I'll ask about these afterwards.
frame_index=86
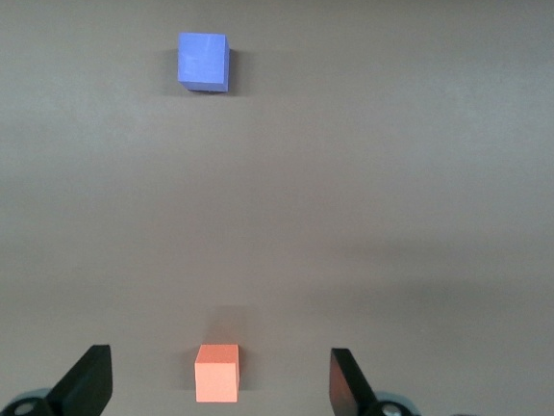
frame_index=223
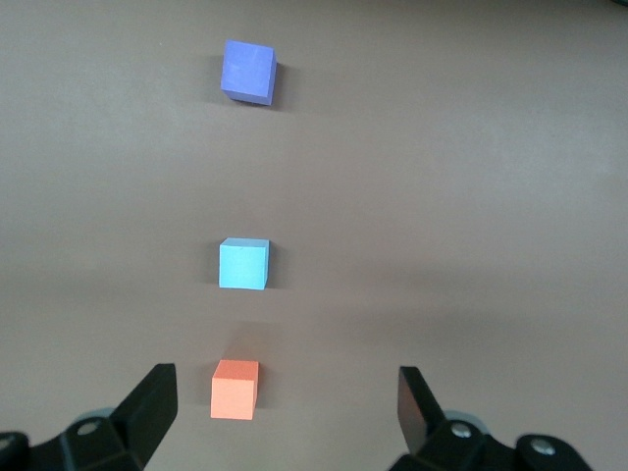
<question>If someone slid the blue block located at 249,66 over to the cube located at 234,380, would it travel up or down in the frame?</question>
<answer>down</answer>
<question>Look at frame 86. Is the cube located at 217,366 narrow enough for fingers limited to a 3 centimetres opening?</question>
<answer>no</answer>
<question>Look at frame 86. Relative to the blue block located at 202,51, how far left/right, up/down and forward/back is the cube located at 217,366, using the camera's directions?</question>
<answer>right 1.4 centimetres, down 43.2 centimetres and forward 7.3 centimetres</answer>
